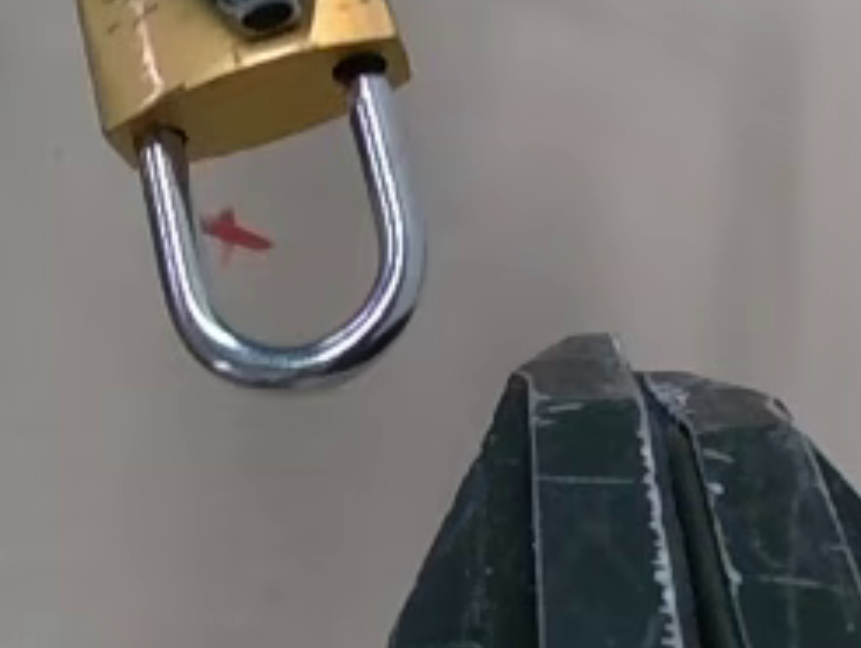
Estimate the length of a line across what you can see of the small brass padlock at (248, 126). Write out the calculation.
Actual size ≈ 2.2 cm
Endpoints: (128, 158), (389, 89)
Size in pixels = √((389 − 128)² + (158 − 89)²) = 270 px
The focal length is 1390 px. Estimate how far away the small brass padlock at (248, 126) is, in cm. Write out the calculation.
Depth = focal length × actual size / size in pixels = 1390 × 2.2 / 270 = 11.3 cm
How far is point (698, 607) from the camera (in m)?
0.069
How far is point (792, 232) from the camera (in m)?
0.267
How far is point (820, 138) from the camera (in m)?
0.282
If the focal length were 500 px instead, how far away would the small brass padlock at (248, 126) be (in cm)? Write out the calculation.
Depth = focal length × actual size / size in pixels = 500 × 2.2 / 270 = 4.1 cm
